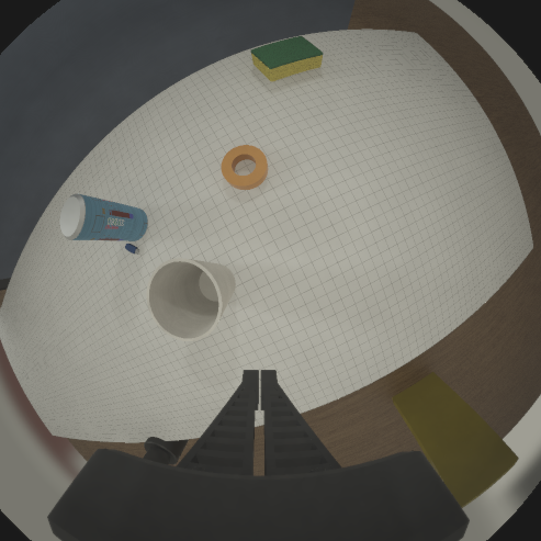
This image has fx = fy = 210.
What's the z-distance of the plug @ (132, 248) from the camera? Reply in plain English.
Around 28.5 cm.
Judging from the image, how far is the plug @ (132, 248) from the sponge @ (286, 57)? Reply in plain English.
That's roughly 38.9 cm.
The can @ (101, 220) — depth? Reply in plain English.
18.5 cm.
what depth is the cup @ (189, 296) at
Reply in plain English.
The depth is 25.5 cm.
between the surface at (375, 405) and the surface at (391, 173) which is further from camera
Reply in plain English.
The surface at (375, 405) lies farther out.
